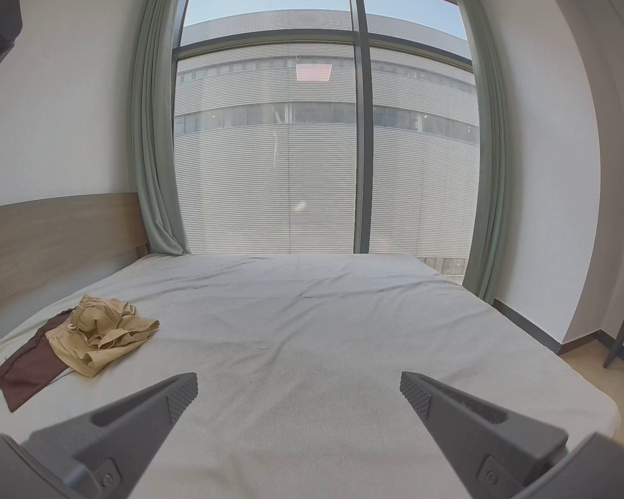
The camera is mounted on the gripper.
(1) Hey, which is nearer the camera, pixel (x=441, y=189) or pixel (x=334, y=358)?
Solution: Pixel (x=334, y=358).
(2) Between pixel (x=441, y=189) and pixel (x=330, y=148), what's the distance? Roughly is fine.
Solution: Around 0.9 m.
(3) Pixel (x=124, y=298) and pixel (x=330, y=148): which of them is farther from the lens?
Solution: Pixel (x=330, y=148).
